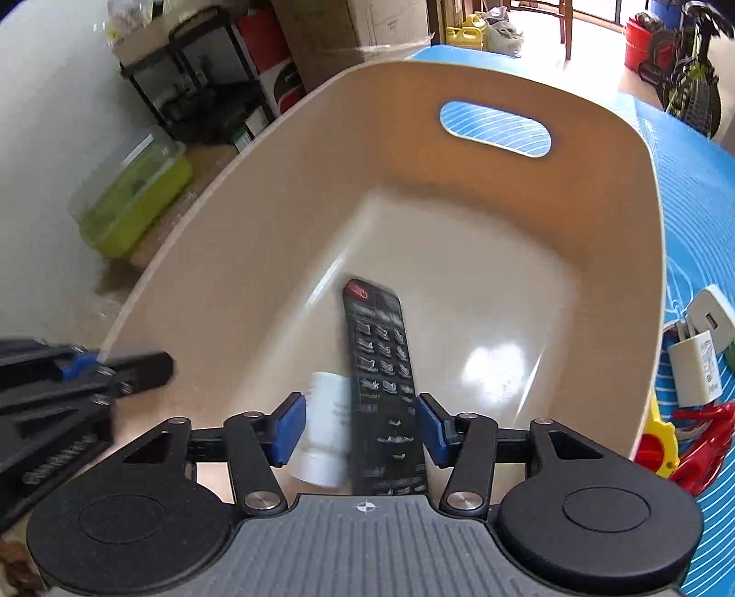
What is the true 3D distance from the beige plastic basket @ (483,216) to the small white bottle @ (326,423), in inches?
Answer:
About 7.6 inches.
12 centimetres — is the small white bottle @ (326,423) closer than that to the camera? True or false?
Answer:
false
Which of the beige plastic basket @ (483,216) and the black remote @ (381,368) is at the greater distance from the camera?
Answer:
The beige plastic basket is farther.
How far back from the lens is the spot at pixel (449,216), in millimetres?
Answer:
Its depth is about 258 millimetres.
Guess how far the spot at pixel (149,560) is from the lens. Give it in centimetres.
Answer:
Its depth is about 3.6 centimetres.
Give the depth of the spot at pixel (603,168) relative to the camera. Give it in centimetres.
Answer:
That's 15.9 centimetres.
